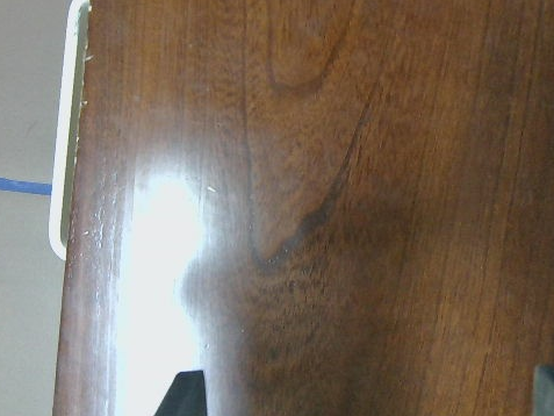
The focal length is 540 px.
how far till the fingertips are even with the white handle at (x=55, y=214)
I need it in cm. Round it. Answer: Approx. 19 centimeters.
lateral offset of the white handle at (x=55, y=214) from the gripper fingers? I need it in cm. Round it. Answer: 19 centimeters left.
